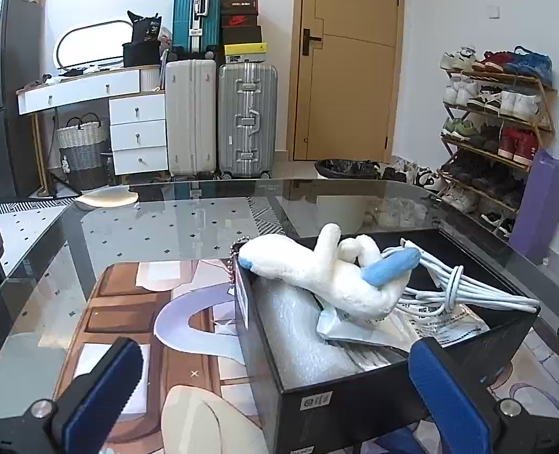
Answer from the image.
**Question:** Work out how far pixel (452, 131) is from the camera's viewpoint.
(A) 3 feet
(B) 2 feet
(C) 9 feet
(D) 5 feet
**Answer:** (D)

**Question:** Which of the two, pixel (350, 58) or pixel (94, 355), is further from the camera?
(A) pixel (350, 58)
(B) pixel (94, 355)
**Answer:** (A)

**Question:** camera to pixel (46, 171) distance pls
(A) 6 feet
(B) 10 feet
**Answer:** (A)

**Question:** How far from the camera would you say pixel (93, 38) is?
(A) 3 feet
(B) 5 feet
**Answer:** (B)

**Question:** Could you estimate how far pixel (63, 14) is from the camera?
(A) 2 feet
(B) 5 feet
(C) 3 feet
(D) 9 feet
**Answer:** (B)

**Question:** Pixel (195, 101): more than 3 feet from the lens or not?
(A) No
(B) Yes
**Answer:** (B)

